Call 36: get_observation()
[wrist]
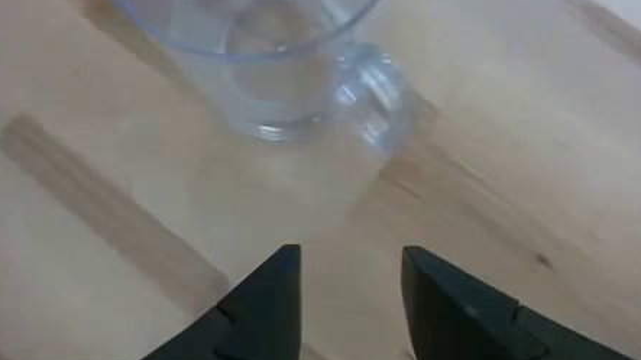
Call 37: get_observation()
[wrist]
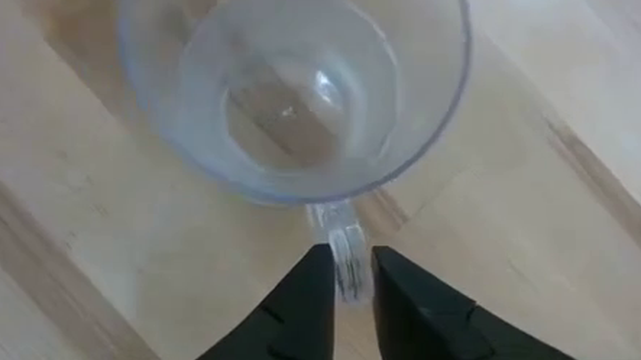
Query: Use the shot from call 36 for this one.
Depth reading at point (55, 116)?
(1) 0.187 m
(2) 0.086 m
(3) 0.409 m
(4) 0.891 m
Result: 1
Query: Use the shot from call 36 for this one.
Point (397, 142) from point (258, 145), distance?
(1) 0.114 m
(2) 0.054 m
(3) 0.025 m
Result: 2
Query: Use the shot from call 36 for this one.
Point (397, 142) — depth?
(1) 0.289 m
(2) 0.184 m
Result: 2
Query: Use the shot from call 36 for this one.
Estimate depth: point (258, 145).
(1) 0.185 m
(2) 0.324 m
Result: 1
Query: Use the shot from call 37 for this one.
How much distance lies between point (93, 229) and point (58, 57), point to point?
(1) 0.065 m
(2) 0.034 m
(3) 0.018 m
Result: 1
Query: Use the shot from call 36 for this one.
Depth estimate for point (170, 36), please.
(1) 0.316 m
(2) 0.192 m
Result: 2
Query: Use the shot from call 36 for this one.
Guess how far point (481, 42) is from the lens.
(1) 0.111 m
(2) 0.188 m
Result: 2
